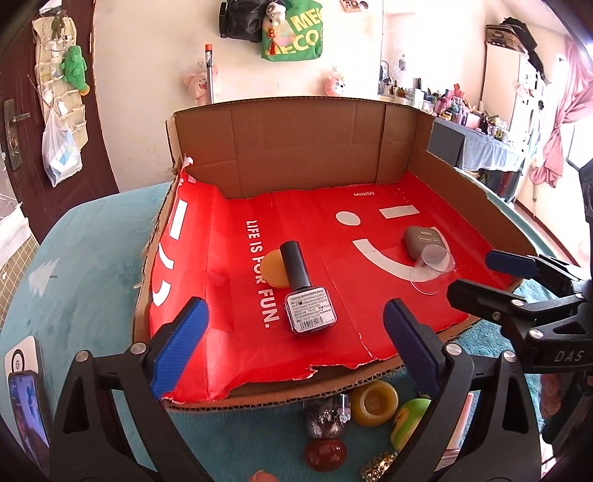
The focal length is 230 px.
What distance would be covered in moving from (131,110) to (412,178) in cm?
136.7

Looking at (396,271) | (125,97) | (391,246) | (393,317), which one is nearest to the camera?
(393,317)

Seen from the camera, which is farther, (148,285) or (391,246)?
(391,246)

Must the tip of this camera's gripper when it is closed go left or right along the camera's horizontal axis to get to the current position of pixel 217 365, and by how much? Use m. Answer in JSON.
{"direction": "left", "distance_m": 0.053}

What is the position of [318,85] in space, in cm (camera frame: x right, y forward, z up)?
(14.1, 112.5, 88.1)

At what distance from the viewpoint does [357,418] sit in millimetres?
108

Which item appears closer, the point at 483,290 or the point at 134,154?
the point at 483,290

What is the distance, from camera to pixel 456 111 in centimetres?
119.1

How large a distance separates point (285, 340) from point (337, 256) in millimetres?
103

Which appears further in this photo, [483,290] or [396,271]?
[396,271]

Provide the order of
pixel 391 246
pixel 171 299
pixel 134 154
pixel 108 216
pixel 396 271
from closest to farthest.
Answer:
pixel 171 299, pixel 396 271, pixel 391 246, pixel 108 216, pixel 134 154

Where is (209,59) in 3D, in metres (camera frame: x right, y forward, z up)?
(-0.405, 0.790, 0.841)

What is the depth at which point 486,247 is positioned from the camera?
0.693 feet

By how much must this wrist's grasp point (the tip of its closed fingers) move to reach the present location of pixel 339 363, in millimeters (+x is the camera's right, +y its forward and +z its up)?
(30, 2, -49)

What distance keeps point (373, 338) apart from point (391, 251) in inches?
4.33

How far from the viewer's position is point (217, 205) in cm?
26.6

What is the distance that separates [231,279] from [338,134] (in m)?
0.228

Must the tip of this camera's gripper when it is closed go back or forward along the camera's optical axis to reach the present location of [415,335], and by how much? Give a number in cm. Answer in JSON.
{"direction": "back", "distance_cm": 5.7}

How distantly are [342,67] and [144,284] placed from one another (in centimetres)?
146.2

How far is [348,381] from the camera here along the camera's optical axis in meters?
0.107

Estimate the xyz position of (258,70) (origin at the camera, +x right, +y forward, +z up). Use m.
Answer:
(-0.194, 0.977, 0.888)

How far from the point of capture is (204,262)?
192 millimetres

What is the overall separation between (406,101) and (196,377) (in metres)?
1.696

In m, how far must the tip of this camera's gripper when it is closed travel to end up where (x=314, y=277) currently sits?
0.079

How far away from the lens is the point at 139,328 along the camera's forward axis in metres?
0.100

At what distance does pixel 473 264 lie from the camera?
21.5 cm

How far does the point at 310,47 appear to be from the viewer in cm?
85.6
